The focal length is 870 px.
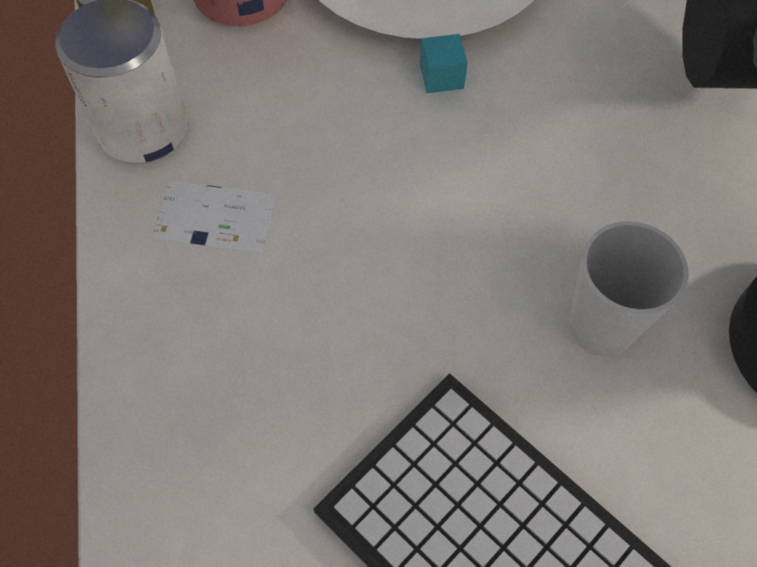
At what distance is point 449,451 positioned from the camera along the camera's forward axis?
568mm

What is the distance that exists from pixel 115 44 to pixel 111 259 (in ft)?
0.514

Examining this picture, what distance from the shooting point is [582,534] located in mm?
543

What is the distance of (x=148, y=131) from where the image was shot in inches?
25.98

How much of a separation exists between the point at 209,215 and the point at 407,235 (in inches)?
6.05

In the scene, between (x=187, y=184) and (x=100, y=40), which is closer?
(x=100, y=40)

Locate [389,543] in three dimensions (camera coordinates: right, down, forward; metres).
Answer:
(0.007, 0.161, 0.540)

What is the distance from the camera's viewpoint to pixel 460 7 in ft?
2.519

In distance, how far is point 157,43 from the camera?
24.13 inches

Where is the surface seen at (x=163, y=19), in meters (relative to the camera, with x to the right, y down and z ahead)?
(-0.190, -0.233, 0.767)

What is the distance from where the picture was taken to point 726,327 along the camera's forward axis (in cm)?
62.9

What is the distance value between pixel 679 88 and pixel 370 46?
26.4 centimetres

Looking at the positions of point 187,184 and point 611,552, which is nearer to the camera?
point 611,552

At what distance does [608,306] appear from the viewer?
1.767 ft

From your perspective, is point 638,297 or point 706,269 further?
point 706,269

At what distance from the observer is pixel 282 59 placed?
0.746m

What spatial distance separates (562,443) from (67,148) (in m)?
1.320
